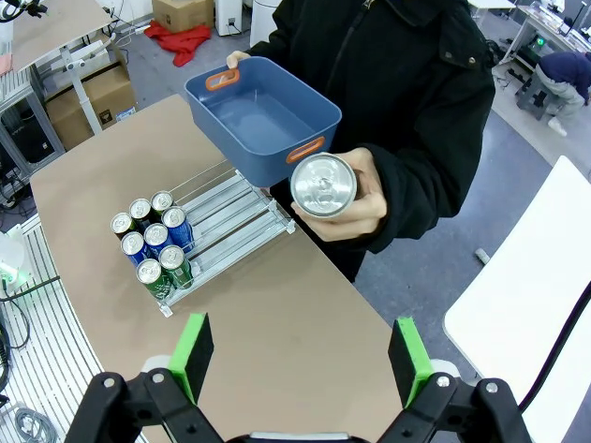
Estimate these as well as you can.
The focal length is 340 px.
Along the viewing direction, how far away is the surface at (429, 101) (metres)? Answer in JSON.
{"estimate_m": 0.57}
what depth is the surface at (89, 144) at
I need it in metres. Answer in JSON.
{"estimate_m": 0.93}
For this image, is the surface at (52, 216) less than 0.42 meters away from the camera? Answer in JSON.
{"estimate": false}
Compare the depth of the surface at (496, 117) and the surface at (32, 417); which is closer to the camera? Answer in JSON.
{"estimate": "surface at (32, 417)"}
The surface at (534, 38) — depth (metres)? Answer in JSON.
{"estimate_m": 3.52}
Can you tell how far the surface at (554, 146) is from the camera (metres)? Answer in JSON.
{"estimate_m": 2.66}
